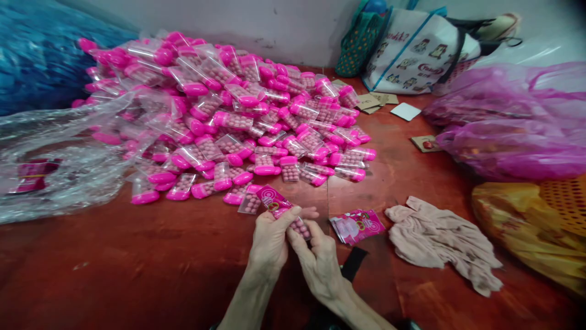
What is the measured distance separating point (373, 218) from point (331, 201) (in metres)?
0.09

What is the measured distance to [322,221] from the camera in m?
0.29

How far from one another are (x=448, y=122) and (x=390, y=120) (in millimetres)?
136

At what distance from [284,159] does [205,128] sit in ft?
0.57

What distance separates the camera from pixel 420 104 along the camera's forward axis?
0.48m

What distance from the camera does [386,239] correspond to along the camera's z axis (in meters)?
0.28

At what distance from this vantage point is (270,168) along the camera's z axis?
28.8 cm

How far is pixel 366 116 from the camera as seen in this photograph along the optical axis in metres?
0.43

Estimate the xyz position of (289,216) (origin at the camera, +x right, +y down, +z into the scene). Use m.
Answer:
(-0.006, 0.099, 0.212)

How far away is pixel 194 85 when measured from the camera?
0.27m

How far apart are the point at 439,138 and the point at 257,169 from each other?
18.57 inches

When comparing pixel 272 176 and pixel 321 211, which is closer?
pixel 321 211

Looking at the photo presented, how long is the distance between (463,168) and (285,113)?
0.50 meters

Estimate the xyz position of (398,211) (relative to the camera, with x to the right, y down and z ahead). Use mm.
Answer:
(210, 124, 283)

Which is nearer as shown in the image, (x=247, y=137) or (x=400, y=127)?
(x=247, y=137)

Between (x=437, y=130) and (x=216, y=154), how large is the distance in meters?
0.61

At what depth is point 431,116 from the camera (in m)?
0.43

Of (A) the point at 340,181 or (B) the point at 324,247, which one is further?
(A) the point at 340,181

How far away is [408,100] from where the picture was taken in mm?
481

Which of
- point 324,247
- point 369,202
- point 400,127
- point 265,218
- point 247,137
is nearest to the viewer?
point 324,247

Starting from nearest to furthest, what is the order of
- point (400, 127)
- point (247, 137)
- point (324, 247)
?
point (324, 247) < point (247, 137) < point (400, 127)

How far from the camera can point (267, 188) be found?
23.4 centimetres

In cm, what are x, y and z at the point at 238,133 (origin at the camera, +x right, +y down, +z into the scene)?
(-12.9, -9.9, 34.1)
